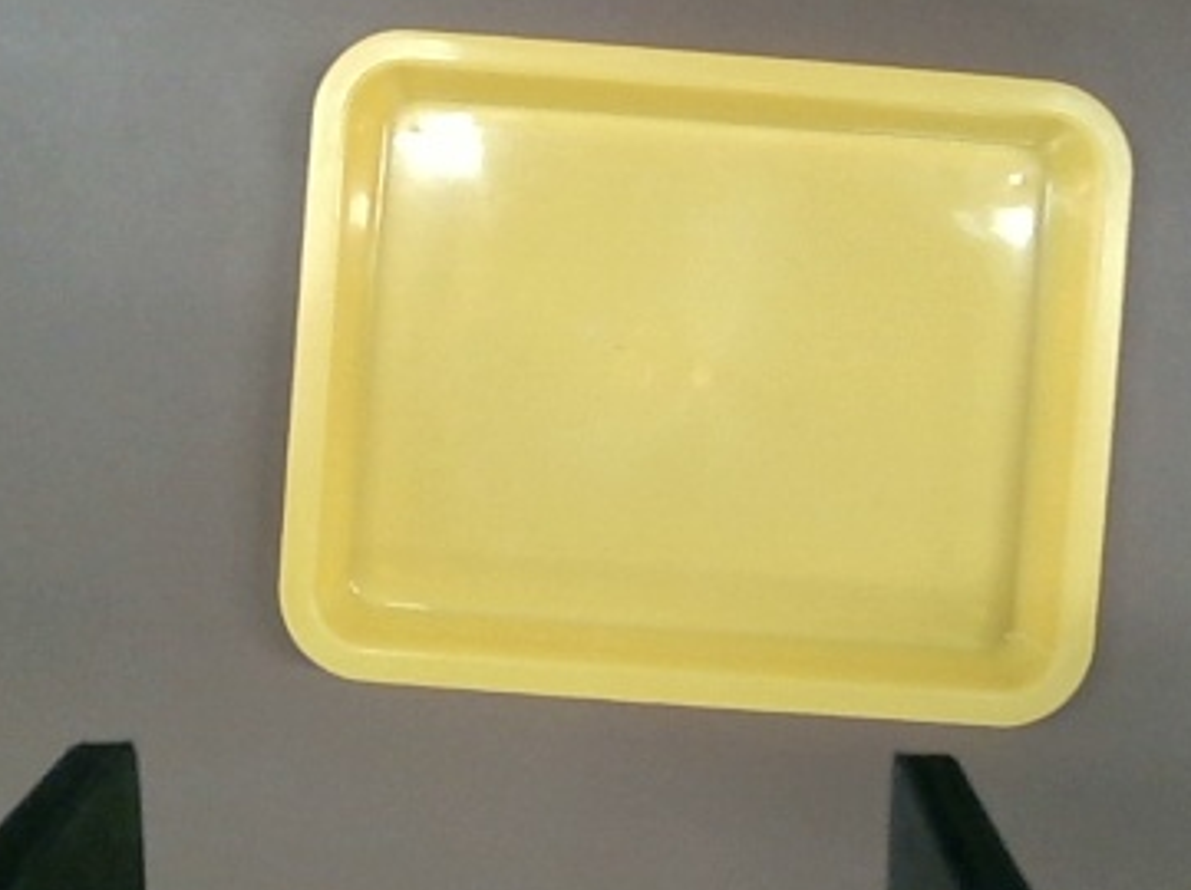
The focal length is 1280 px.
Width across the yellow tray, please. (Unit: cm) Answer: 33.3
